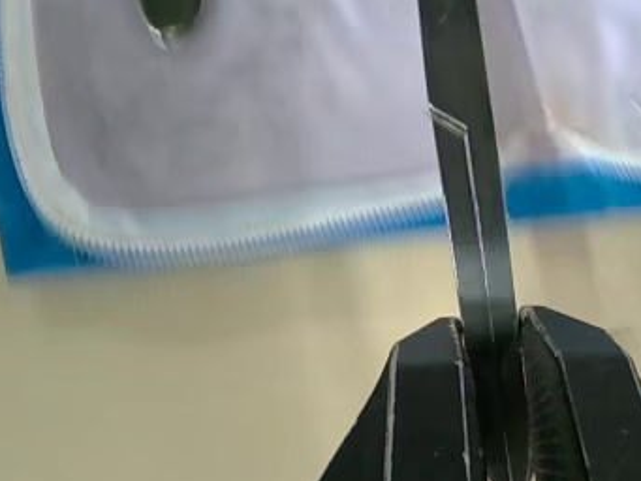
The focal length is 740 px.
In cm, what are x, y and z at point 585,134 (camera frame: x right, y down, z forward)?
(4.7, -1.9, 12.7)

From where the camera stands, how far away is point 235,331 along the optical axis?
5.28 inches

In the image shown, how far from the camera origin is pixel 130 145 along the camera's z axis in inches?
5.17

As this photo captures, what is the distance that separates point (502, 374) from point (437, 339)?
0.014 m

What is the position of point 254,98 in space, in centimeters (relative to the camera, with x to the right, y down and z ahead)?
(-1.1, -2.4, 13.0)

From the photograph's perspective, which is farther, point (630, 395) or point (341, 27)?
point (341, 27)

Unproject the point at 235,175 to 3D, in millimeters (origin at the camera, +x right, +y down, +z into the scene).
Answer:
(-14, -11, 131)

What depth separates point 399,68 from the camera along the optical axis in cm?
12.5

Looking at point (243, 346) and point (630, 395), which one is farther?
point (243, 346)

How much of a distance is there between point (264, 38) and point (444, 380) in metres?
0.075

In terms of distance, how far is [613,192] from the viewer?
5.11 inches

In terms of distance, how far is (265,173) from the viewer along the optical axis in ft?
0.430

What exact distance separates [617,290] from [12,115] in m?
0.110

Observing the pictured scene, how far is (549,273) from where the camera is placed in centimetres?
13.2

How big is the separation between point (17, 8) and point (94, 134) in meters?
0.023

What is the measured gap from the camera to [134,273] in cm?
13.4

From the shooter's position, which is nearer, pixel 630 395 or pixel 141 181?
pixel 630 395

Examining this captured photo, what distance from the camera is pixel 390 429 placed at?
0.070 metres

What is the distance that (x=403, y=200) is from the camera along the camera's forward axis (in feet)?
0.427

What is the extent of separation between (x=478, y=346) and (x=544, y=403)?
0.069ft
